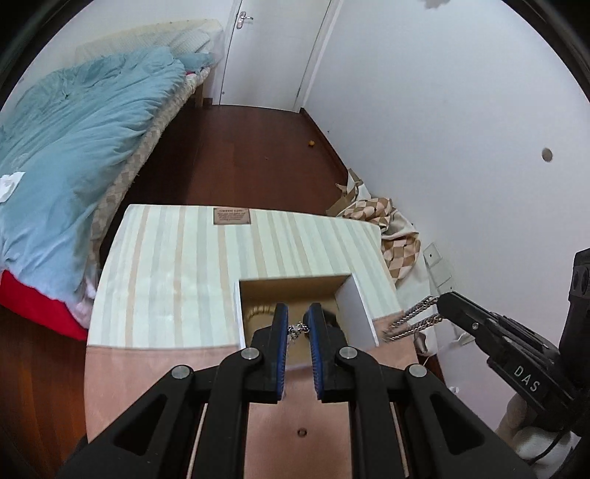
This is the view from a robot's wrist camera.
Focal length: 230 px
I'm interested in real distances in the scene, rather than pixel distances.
How far would I have to move to get from point (181, 163) to point (330, 419) in a straight line?
142.2cm.
Say which is nearer to the lens: point (332, 149) or point (330, 419).
Point (330, 419).
What depth does the camera see point (208, 309) at?
31.9cm.
What's the camera depth reading for point (397, 385)?
6.4cm.
What's the range from the camera to point (181, 163)?
118.4cm.
Does point (136, 151) fall at a range of less than 110cm from the camera?
Yes.
Give the depth of point (437, 329) relative to the camera.
78.7cm.
